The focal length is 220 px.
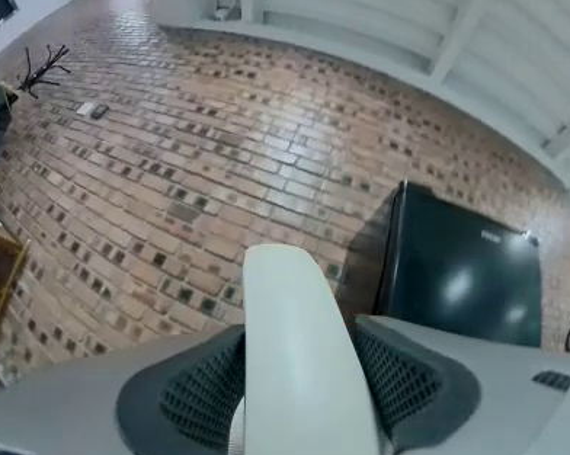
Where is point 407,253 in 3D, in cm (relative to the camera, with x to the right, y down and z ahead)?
(20.9, 4.7, 34.3)

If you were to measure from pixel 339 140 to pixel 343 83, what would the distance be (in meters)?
0.484

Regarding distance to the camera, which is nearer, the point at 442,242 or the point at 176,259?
the point at 442,242

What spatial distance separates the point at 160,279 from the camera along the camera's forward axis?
0.663m

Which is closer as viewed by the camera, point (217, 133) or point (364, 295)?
point (364, 295)

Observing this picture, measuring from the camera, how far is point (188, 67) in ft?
3.525

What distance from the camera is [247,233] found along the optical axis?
74.3cm

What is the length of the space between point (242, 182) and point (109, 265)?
56.7 cm

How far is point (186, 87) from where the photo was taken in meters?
1.000

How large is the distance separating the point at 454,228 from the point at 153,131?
1.158 metres

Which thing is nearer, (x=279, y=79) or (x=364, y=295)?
(x=364, y=295)

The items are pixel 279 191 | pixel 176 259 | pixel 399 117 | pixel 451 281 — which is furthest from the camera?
pixel 399 117

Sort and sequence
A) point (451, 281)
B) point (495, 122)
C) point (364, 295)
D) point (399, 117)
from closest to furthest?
1. point (451, 281)
2. point (364, 295)
3. point (399, 117)
4. point (495, 122)

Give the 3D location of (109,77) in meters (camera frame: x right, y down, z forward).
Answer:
(-1.155, -0.948, 1.034)

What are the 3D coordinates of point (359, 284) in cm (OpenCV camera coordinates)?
(16.6, 12.8, 46.7)

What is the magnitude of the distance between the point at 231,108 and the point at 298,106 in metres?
0.327

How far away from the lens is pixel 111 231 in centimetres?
70.1

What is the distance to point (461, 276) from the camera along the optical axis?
12.58 inches

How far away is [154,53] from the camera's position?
114.3 centimetres

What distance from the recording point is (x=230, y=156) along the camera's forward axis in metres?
0.853

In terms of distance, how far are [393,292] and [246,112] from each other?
3.184 feet

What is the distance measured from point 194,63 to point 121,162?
790 millimetres

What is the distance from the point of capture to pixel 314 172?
852 mm
